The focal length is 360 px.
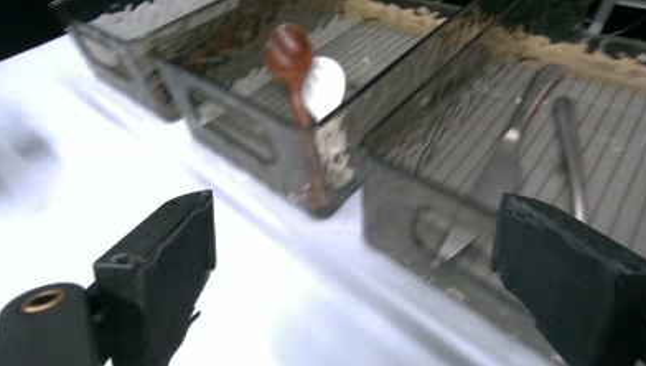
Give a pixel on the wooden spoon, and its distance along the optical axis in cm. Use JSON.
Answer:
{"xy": [289, 53], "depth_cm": 29.6}

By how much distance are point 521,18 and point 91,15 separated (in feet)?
1.328

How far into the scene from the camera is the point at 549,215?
0.081 meters

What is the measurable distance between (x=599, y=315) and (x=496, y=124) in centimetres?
23.5

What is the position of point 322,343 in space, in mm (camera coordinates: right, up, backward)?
(0, -82, -181)

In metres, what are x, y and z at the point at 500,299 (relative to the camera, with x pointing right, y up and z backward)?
(0.080, -0.052, -0.161)

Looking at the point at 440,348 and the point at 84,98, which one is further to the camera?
the point at 84,98

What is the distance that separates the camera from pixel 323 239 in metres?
0.221

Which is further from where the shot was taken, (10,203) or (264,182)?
(10,203)

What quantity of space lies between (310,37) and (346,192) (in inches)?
7.87

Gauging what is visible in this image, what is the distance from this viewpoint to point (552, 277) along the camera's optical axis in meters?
0.076

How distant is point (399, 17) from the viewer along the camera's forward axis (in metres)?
0.389

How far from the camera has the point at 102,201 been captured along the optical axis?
263mm

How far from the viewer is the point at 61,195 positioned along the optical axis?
27.3cm

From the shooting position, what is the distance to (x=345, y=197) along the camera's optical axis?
23.8cm

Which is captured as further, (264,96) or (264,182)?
(264,96)

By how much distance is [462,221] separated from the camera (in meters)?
0.146

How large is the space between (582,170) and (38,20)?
0.662 metres
